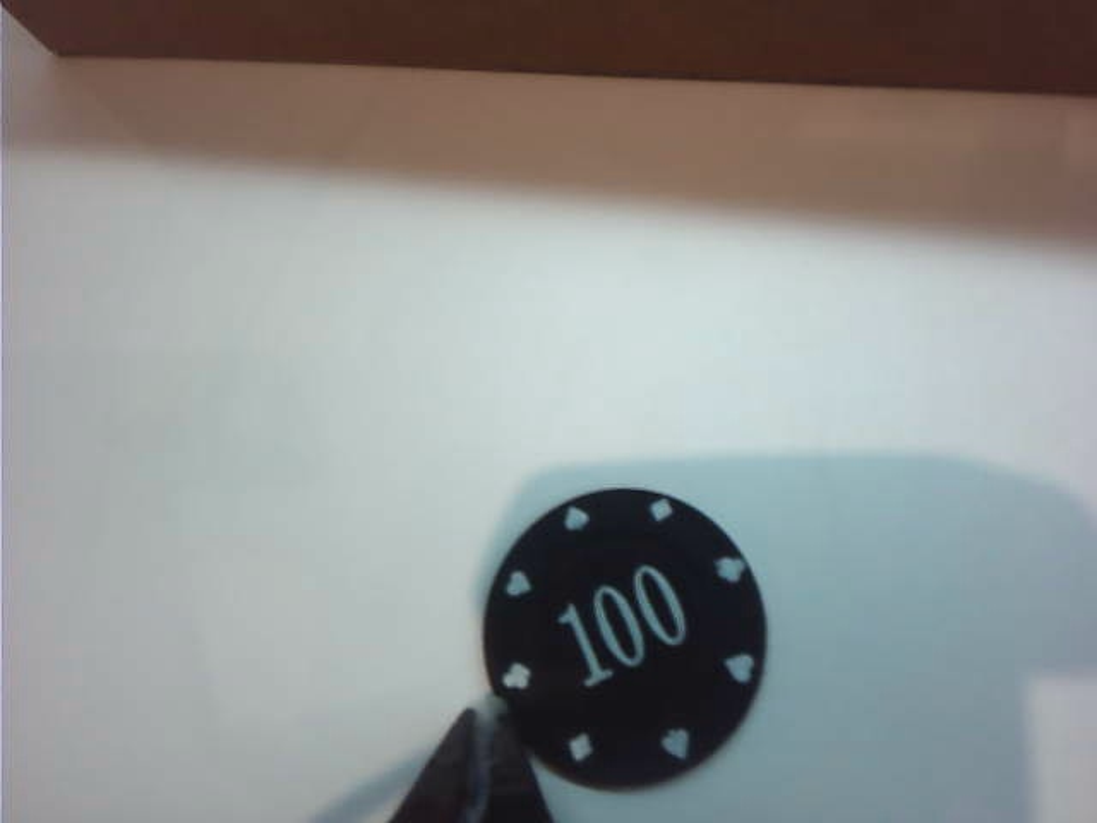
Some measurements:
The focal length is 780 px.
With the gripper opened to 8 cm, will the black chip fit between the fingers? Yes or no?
Yes

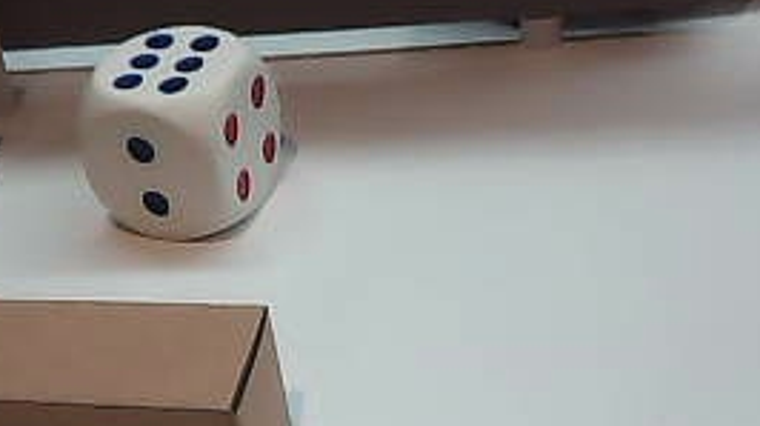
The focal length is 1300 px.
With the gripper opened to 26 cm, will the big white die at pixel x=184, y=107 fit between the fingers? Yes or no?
Yes

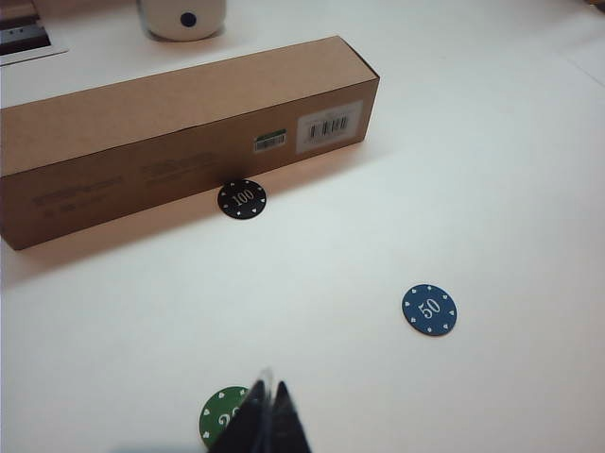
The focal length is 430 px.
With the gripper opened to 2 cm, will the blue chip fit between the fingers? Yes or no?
No

